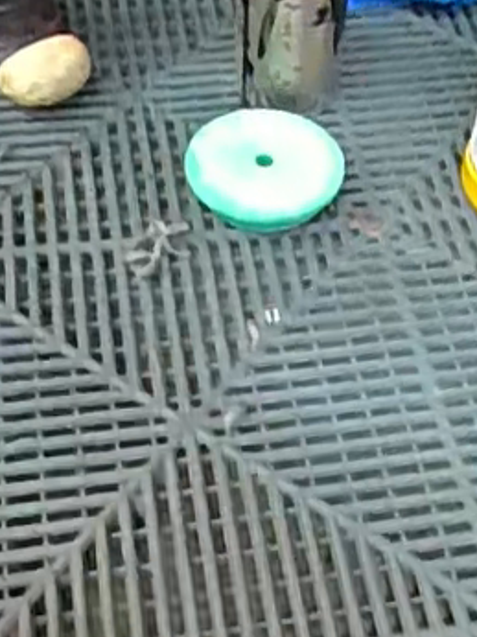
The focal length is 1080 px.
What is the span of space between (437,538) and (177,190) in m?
0.301

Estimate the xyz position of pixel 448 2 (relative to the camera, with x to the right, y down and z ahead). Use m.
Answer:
(0.162, -0.243, 0.833)

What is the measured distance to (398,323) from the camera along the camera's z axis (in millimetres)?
631

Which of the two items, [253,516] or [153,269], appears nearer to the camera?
[253,516]

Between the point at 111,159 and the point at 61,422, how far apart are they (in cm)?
22.1

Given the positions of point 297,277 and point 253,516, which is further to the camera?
point 297,277

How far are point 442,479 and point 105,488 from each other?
0.177 meters

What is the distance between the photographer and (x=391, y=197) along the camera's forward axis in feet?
2.290

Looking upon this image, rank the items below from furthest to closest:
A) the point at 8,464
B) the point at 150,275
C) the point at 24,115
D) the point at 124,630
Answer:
the point at 24,115 → the point at 150,275 → the point at 8,464 → the point at 124,630

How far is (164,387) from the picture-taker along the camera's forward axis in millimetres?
603

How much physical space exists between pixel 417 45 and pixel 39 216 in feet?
1.029

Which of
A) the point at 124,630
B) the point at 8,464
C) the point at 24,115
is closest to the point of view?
the point at 124,630

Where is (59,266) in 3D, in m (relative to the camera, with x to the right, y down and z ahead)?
(-0.108, -0.032, 0.663)

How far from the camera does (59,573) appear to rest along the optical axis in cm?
52.8

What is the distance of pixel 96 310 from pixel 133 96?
0.668ft

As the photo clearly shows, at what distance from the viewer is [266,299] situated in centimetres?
65.5

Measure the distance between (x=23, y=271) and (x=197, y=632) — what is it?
25.8cm

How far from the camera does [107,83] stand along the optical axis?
776 mm

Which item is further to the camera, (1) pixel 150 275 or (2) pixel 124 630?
(1) pixel 150 275

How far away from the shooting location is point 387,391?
59.5 centimetres

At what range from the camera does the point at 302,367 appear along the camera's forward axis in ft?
1.995

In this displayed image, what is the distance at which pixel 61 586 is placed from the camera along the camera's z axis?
0.524 metres

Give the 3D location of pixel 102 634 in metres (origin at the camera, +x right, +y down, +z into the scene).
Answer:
(-0.065, 0.151, 0.513)
